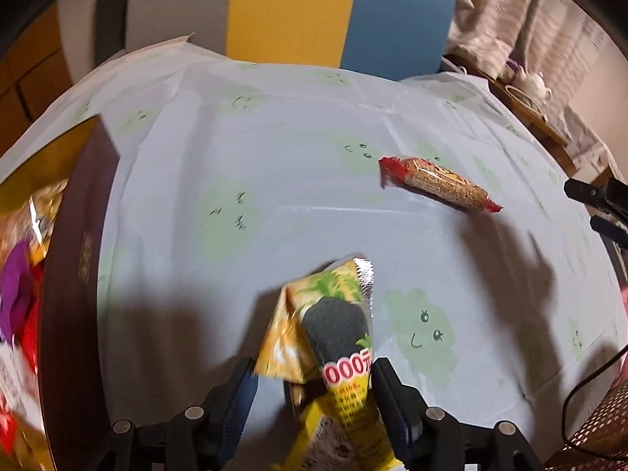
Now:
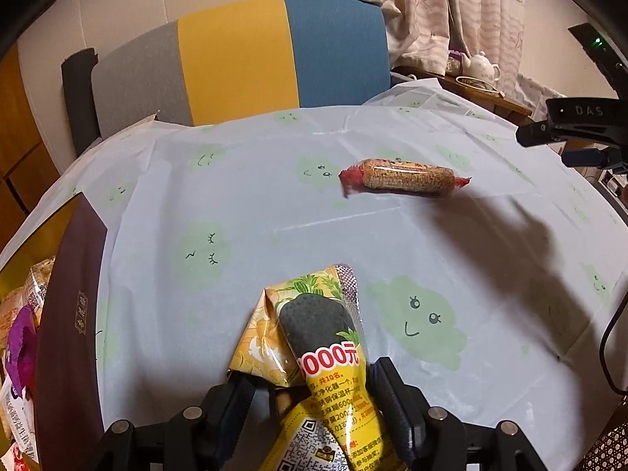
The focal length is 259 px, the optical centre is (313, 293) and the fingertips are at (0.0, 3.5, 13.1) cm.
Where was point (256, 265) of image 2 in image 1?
[284, 241]
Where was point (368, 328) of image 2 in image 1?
[380, 331]
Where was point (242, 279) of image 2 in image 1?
[269, 254]
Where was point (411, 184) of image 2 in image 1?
[447, 194]
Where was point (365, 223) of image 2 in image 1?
[396, 223]
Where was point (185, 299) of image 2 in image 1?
[207, 263]
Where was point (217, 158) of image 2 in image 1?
[254, 104]
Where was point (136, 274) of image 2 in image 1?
[151, 219]
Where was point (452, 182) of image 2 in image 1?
[484, 205]
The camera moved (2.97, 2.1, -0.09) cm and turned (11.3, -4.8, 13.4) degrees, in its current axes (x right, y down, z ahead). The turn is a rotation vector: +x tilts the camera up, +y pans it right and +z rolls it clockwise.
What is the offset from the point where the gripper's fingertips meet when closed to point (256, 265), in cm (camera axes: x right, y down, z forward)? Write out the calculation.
Match in image 1: (284, 241)
Lens distortion: small
Without the rotation = (284, 241) rotated by (-11.3, 4.8, -13.4) degrees = (301, 298)
Disparity in x = 301 - 256 = 45 px
Pixels from centre = 301 - 313 = -12 px
Depth = (focal length * move right - pixels from centre * move ahead) / disparity = (259 * 2.97 - (-12) * (-0.09)) / 45 = (769.23 - 1.08) / 45 = 768.15 / 45 = 17.1 cm
Right of the camera = (x - centre x) * depth / focal length = (256 - 313) * 17.1 / 259 = -3.8 cm
Down from the camera = (y - centre y) * depth / focal length = (265 - 293) * 17.1 / 259 = -1.8 cm
Offset = (right, down, depth) - fingertips = (-3.8, -1.8, 17.1) - (0.0, 3.5, 13.1) = (-3.8, -5.3, 4.0) cm
Between the fingers? no
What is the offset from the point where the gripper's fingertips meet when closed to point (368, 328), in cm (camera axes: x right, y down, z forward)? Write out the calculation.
Match in image 1: (380, 331)
Lens distortion: small
Without the rotation = (380, 331) rotated by (-11.3, 4.8, -13.4) degrees = (421, 366)
Disparity in x = 421 - 368 = 53 px
Pixels from centre = 421 - 313 = 108 px
Depth = (focal length * move right - pixels from centre * move ahead) / disparity = (259 * 2.97 - 108 * (-0.09)) / 53 = (769.23 - (-9.72)) / 53 = 778.95 / 53 = 14.7 cm
Right of the camera = (x - centre x) * depth / focal length = (368 - 313) * 14.7 / 259 = 3.1 cm
Down from the camera = (y - centre y) * depth / focal length = (328 - 293) * 14.7 / 259 = 2.0 cm
Offset = (right, down, depth) - fingertips = (3.1, 2.0, 14.7) - (0.0, 3.5, 13.1) = (3.1, -1.5, 1.6) cm
Between the fingers? no
